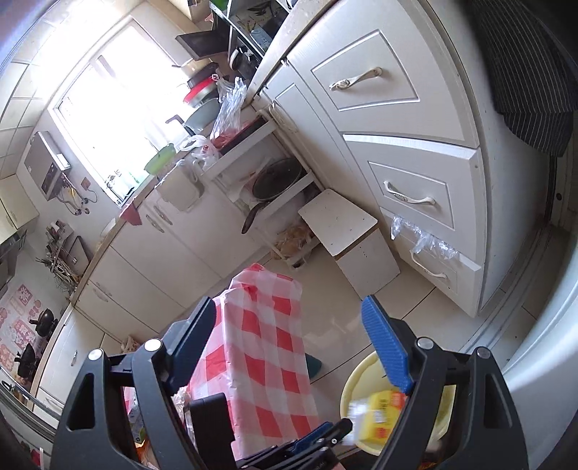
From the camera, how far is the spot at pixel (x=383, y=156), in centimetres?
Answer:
36.0 centimetres
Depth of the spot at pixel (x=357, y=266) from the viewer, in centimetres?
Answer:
64.7 centimetres
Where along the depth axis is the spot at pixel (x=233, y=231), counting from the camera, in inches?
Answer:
46.3 inches
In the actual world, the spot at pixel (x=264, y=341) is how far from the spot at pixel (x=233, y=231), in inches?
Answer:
32.1 inches
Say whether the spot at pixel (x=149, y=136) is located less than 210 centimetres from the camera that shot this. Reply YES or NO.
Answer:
YES
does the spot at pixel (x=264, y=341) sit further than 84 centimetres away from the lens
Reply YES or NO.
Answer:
NO
